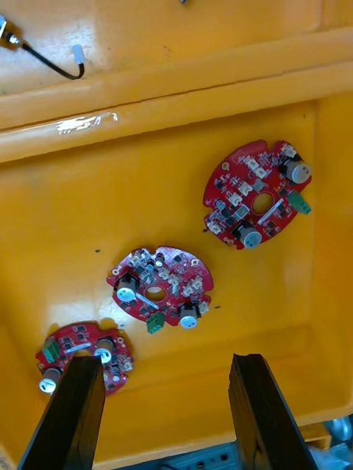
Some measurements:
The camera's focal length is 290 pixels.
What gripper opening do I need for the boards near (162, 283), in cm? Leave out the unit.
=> 8.8
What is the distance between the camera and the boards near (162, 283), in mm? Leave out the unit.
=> 255
